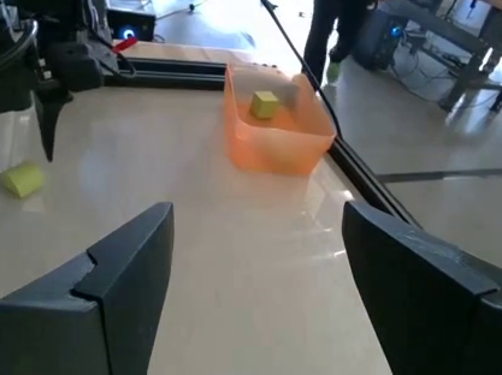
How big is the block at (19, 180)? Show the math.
True size ≈ 3.6 cm
Endpoints: (6, 189), (39, 168)
Size in pixels = √((39 - 6)² + (189 - 168)²) = 39 px
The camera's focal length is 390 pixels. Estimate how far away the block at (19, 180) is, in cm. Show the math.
Depth = focal length · true size / size in pixels = 390 · 3.6 / 39 = 36.0 cm
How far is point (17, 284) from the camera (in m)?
0.303
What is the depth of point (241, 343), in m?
0.305
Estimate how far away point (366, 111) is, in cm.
262.3
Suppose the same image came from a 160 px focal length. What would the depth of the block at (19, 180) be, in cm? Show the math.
Depth = focal length · true size / size in pixels = 160 · 3.6 / 39 = 14.8 cm
